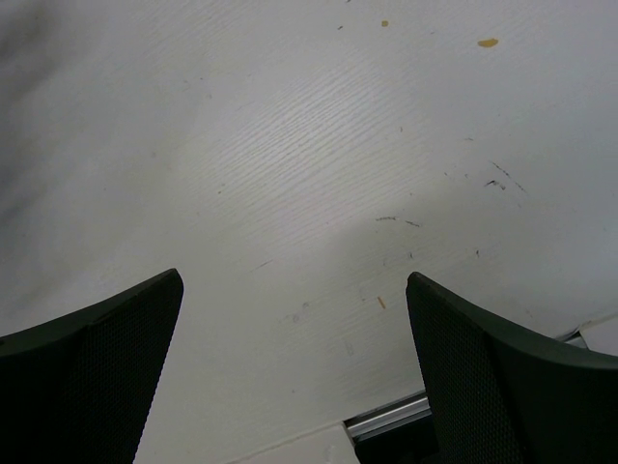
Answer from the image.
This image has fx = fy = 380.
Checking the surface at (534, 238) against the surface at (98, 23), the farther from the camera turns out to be the surface at (98, 23).
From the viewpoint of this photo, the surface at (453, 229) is twelve inches away.
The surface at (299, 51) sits twelve inches from the camera.
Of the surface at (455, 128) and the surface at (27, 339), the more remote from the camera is the surface at (455, 128).
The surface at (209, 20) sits thirteen inches from the camera.
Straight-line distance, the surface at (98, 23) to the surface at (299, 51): eight inches.
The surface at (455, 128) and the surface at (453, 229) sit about three inches from each other.
